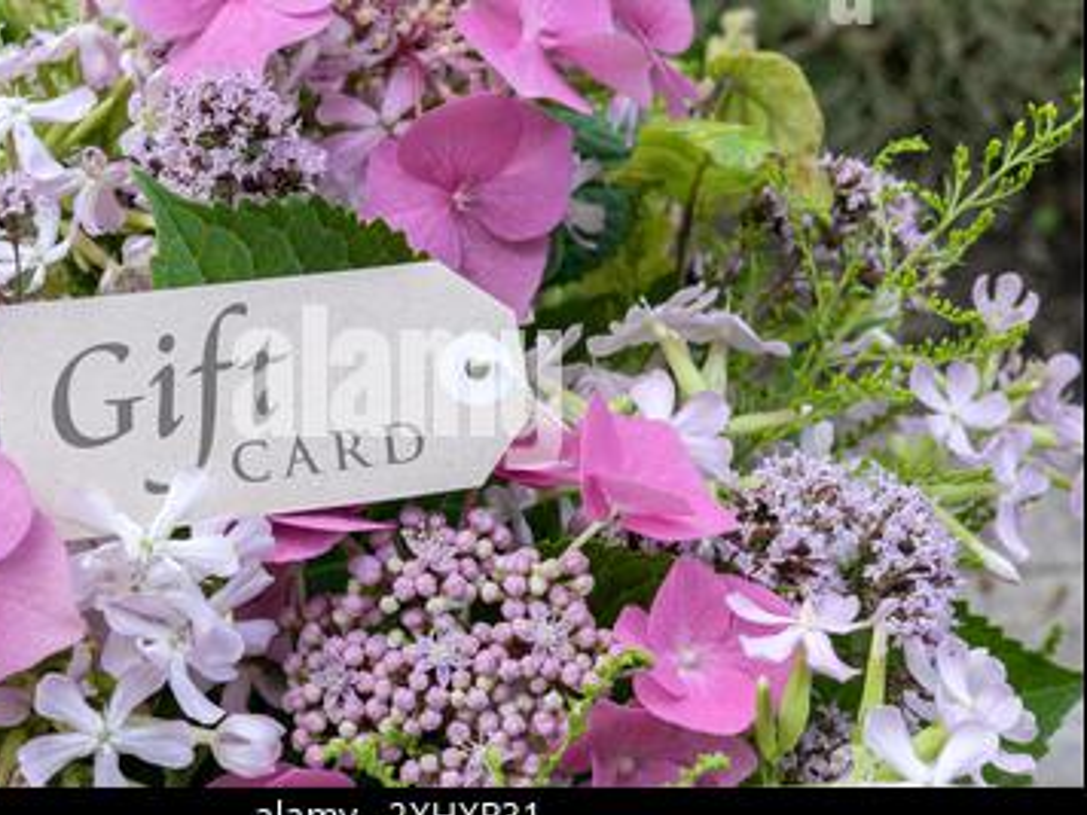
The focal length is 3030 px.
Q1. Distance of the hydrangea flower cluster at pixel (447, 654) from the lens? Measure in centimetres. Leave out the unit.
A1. 46.7

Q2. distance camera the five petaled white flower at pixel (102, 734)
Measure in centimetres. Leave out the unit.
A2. 46.0

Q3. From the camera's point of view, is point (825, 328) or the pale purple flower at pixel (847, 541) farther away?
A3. point (825, 328)

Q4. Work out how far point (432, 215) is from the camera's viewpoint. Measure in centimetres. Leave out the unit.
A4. 52.3

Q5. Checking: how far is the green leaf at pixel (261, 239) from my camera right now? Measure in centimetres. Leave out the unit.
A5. 49.2

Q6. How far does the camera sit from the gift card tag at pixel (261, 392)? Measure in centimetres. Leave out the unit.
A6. 48.7

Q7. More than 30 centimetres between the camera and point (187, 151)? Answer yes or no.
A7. Yes

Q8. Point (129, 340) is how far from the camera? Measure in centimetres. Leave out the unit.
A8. 48.2

